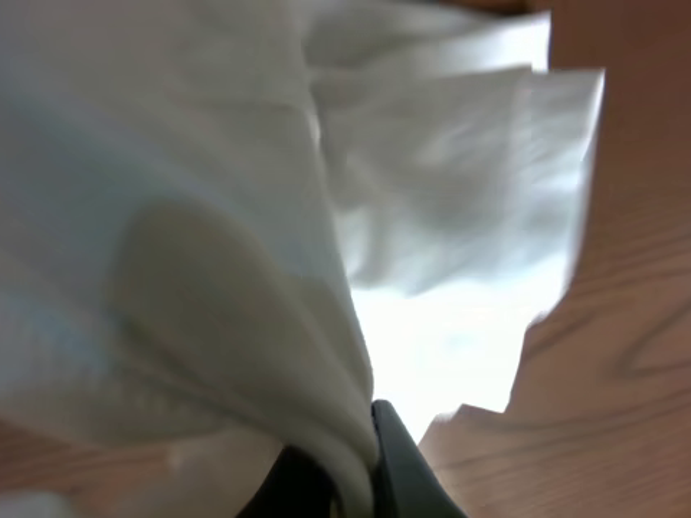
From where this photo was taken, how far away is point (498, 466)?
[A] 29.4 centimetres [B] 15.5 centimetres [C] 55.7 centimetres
A
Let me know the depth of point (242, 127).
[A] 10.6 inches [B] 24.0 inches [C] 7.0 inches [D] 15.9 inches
C
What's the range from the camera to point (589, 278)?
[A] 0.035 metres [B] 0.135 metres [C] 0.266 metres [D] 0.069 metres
C
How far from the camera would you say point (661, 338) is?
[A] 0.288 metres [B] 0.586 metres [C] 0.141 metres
A
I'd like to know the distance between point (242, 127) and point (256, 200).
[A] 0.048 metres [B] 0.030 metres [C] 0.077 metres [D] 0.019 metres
B
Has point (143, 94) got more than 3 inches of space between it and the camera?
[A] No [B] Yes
B
